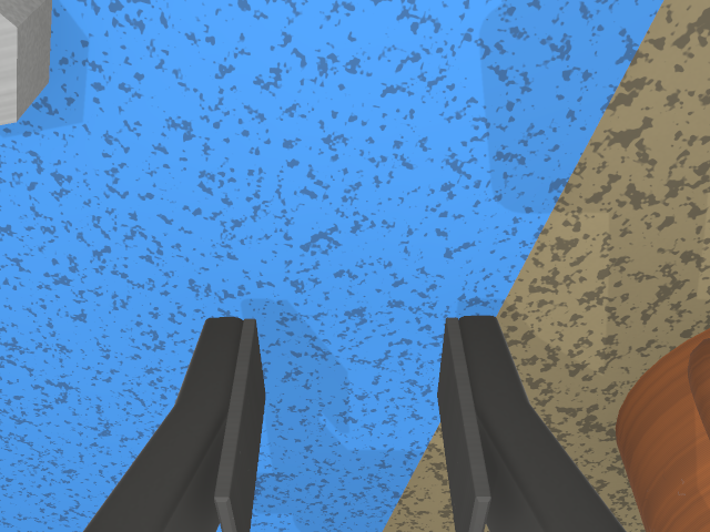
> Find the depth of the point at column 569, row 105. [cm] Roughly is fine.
~11 centimeters
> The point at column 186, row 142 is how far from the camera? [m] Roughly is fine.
~0.12 meters
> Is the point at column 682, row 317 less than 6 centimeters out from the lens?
No
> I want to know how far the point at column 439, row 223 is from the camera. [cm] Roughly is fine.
~13 centimeters
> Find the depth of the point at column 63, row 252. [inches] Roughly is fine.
~5 inches
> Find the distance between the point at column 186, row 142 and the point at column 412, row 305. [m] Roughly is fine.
~0.06 meters
